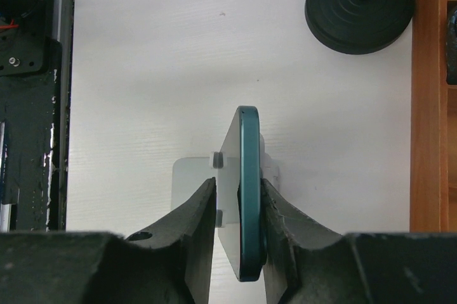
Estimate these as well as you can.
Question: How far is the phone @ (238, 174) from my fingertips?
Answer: Around 1.7 inches.

